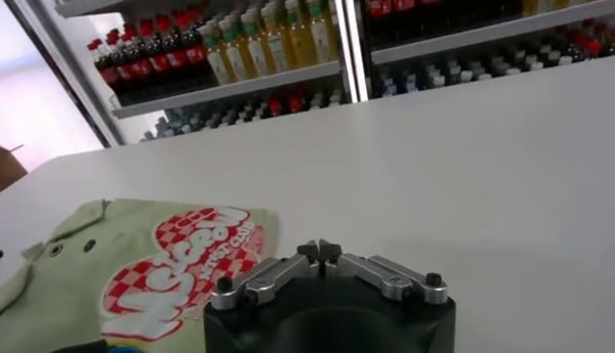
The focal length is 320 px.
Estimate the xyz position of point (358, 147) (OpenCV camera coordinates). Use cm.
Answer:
(6.4, -4.5, 43.2)

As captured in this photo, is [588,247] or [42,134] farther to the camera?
[42,134]

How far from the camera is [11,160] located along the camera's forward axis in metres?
2.108

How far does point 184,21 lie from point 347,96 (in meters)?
0.586

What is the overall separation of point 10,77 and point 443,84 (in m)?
2.443

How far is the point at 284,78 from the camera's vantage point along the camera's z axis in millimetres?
1043

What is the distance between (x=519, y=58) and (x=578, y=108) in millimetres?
797

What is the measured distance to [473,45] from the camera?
3.696 feet

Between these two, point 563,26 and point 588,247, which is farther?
point 563,26

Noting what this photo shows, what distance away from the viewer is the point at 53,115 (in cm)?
205.0

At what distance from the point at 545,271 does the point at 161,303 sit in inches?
11.74

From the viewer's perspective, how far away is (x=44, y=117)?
2.067 metres

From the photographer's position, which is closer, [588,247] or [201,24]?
[588,247]

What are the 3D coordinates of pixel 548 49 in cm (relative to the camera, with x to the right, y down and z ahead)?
(75.7, -41.9, 101.0)

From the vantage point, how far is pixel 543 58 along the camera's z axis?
98.9cm

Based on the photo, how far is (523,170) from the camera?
321 mm

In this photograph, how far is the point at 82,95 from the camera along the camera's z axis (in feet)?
6.274

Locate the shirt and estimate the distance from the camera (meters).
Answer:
(68,277), 0.313 meters
